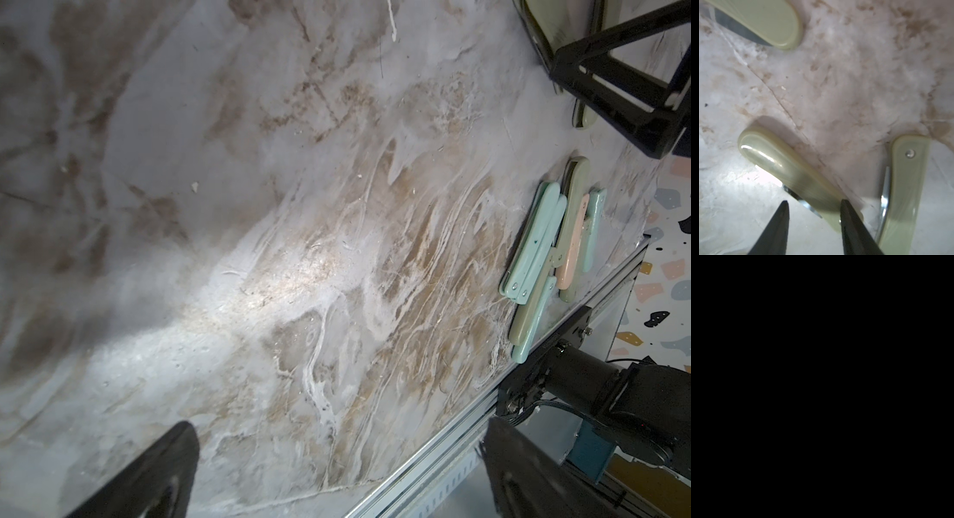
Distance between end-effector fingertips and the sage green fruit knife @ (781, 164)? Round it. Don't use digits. Four centimetres.
